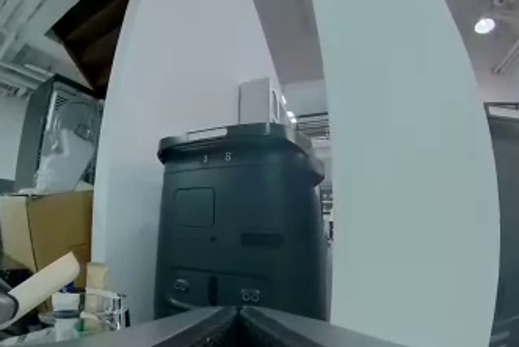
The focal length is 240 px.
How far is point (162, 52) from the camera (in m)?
1.088
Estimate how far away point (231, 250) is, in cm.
67.8
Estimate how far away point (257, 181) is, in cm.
68.1
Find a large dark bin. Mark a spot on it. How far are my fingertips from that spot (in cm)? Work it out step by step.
Where the fingertips would meet: pixel (223, 305), depth ~ 10.7 cm
Large dark bin: pixel (242, 237), depth ~ 67.2 cm
Forward = object depth - fingertip depth = 67.2 - 10.7 = 56.5 cm
Right of the fingertips ~ 1.8 cm
Down from the fingertips ~ 7.4 cm
Distance = sqrt(forward**2 + right**2 + down**2) = sqrt(56.5**2 + 1.8**2 + 7.4**2) = 57.0 cm
